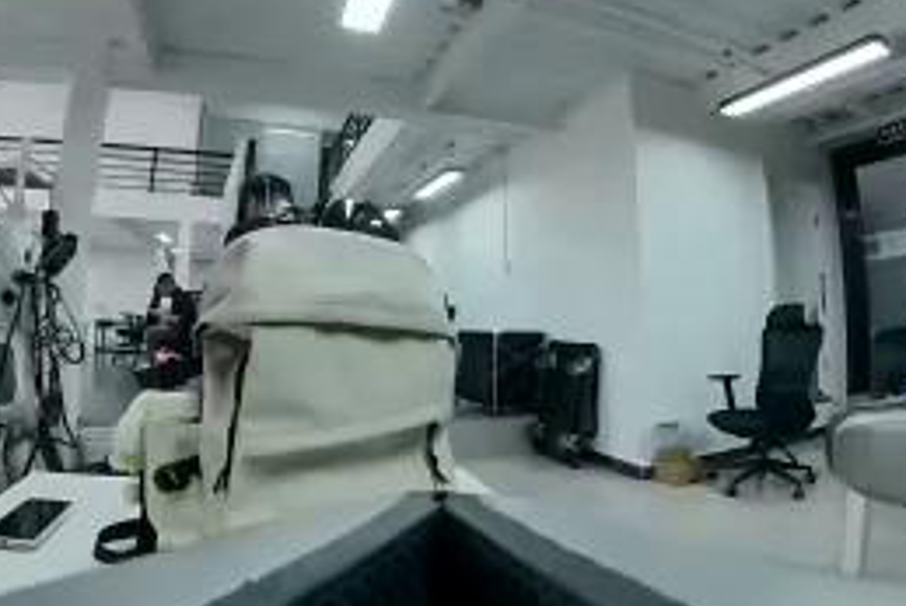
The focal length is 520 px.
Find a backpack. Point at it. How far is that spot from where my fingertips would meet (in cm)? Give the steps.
Where the fingertips would meet: at (467, 487), depth ≈ 11.0 cm
Backpack: at (316, 376), depth ≈ 52.4 cm
Forward = object depth − fingertip depth = 52.4 − 11.0 = 41.4 cm
Right of the fingertips ≈ -12.5 cm
Down from the fingertips ≈ 8.2 cm
Distance = √(forward² + right² + down²) = √(41.4² + (-12.5)² + 8.2²) = 44.0 cm
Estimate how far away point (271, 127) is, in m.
4.93
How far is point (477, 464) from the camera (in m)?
3.60
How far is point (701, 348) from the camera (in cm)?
348.3
